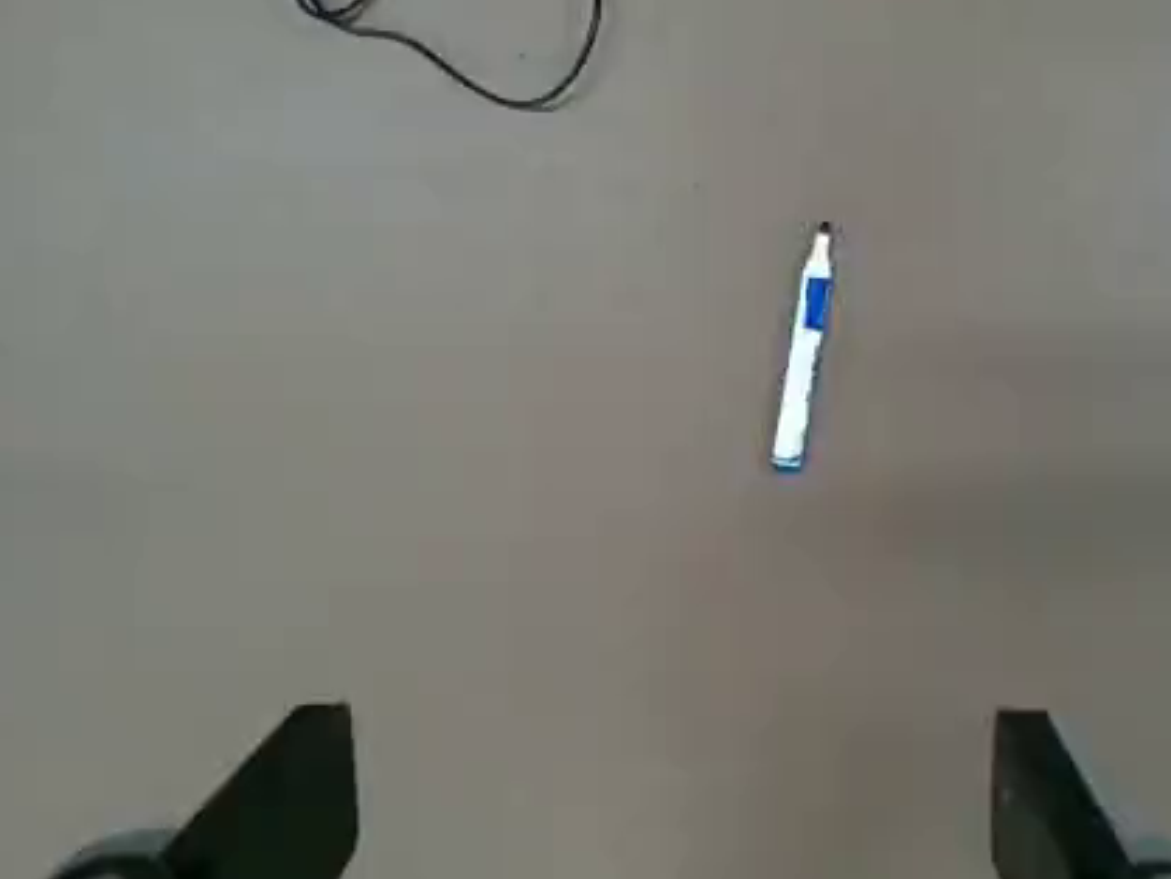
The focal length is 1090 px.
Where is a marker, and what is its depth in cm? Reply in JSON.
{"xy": [798, 346], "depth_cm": 59.4}
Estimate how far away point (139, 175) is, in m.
0.59
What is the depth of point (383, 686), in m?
0.62
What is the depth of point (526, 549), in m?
0.61
